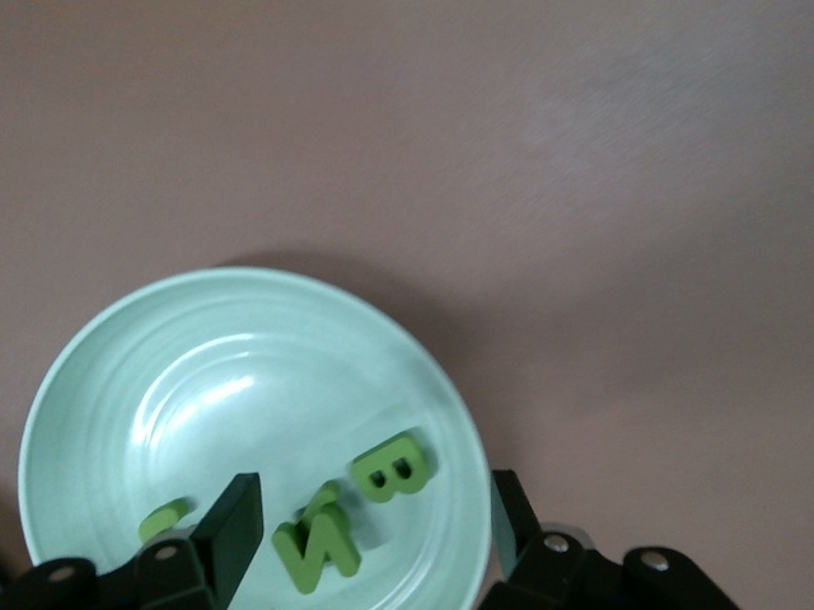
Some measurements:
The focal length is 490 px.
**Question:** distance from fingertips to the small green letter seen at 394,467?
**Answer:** The small green letter seen at 394,467 is 4.8 cm away.

